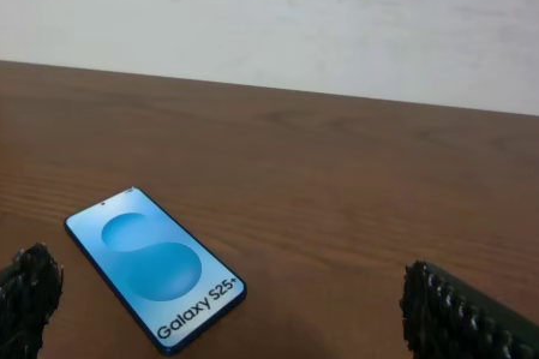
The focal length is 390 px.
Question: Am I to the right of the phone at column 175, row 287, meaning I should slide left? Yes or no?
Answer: Yes

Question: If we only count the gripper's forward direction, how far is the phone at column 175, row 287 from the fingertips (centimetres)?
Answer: 13.4 cm

